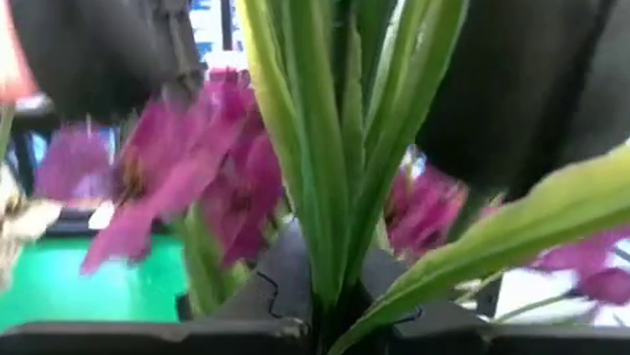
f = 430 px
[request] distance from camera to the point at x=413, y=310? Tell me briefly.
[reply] Maybe 2.5 in.
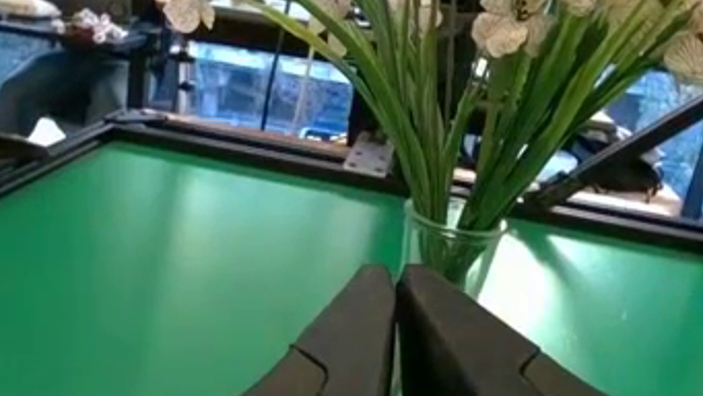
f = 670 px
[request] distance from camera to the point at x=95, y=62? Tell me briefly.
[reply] Maybe 97.3 in.
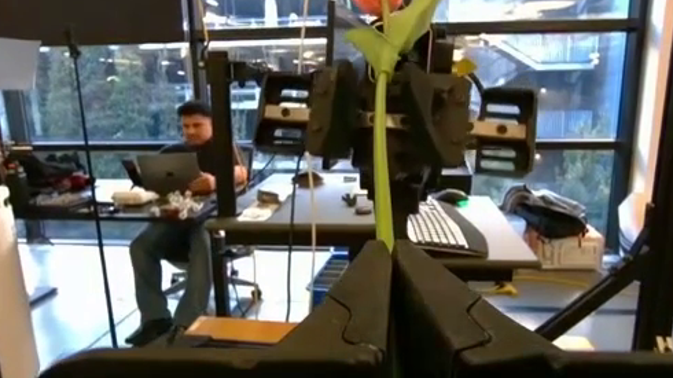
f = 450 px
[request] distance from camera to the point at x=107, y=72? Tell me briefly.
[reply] Maybe 138.1 in.
